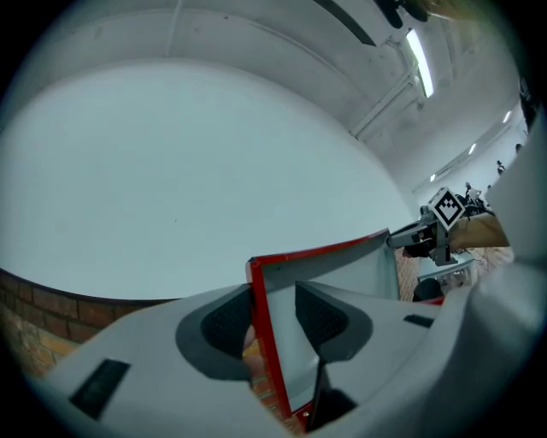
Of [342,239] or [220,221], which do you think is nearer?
[220,221]

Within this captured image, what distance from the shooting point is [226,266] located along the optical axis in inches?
6.77

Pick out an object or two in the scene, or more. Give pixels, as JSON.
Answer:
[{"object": "tube light", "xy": [418, 53]}]

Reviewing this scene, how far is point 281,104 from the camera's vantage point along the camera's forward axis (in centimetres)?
62.8

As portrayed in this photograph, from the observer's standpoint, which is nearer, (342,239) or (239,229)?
(239,229)

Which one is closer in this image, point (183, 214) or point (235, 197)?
point (183, 214)

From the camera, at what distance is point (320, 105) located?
1303 millimetres

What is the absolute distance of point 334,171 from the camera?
50.0 centimetres

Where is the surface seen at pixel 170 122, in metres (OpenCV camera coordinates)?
(-0.257, -0.240, 0.224)

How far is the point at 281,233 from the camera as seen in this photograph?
0.790ft

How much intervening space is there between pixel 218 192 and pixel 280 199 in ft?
0.422

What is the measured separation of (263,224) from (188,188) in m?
0.145

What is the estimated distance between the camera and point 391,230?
24.01 inches

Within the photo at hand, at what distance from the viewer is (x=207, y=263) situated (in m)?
0.161

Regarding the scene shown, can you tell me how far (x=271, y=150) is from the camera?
34.8 centimetres

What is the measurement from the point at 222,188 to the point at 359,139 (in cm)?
221.3

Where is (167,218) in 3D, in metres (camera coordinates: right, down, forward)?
(-0.154, -0.001, 0.158)

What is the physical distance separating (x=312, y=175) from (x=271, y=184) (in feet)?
0.578
